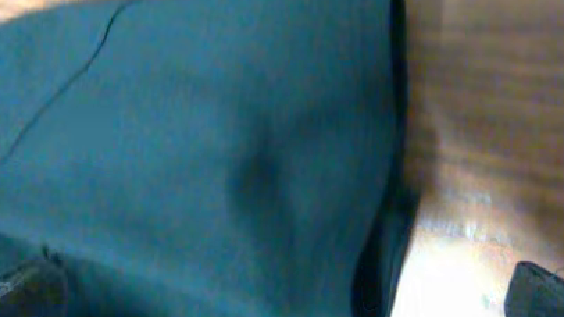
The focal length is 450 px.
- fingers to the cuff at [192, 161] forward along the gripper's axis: 0.060 meters
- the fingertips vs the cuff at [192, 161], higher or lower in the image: Lower
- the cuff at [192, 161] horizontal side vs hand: Left
